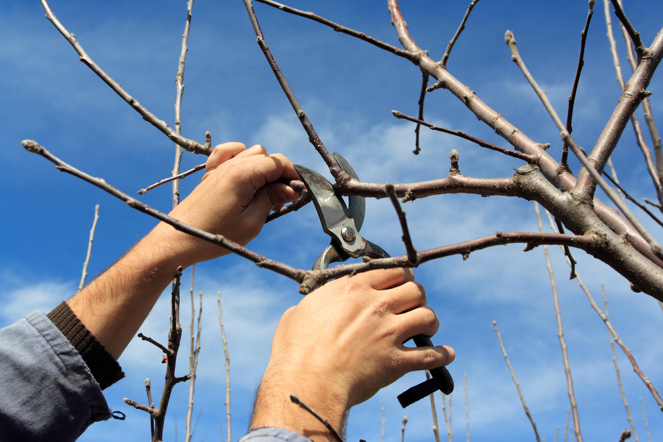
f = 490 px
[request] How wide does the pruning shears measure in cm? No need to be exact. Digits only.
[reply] 6
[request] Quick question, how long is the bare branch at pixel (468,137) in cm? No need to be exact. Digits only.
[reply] 11
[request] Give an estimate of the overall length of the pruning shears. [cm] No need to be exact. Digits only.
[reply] 23
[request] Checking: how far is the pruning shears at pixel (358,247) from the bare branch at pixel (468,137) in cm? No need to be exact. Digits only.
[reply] 13
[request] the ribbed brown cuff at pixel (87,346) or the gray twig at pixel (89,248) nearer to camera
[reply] ribbed brown cuff
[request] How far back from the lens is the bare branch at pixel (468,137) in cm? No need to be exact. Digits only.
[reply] 37
